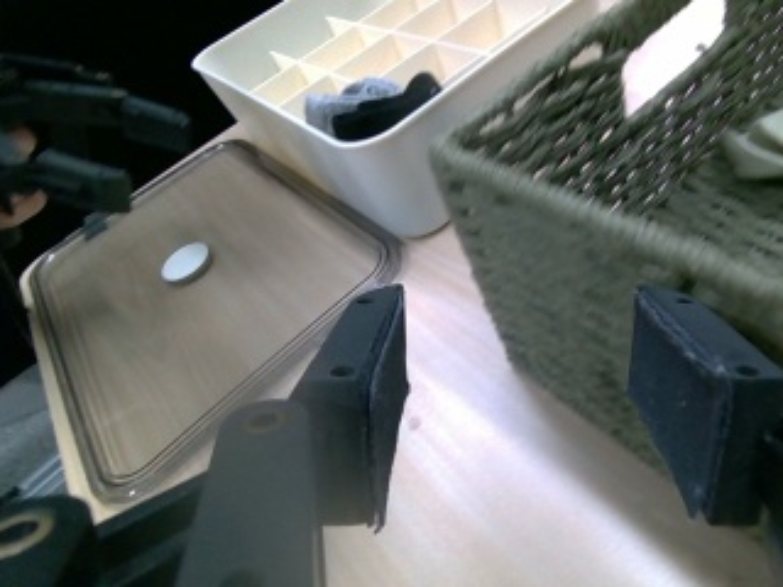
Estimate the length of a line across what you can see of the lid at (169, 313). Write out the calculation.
Real size ≈ 20.3 cm
Opposite edges: (65, 399), (318, 191)
Size in pixels = √((318 - 65)² + (399 - 191)²) = 328 px
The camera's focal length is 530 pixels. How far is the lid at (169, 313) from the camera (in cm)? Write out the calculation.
Depth = focal length · real size / size in pixels = 530 · 20.3 / 328 = 32.8 cm
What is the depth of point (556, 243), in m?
0.14
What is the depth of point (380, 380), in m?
0.08
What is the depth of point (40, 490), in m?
1.20
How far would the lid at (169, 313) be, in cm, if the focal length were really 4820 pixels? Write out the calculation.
Depth = focal length · real size / size in pixels = 4820 · 20.3 / 328 = 298.3 cm
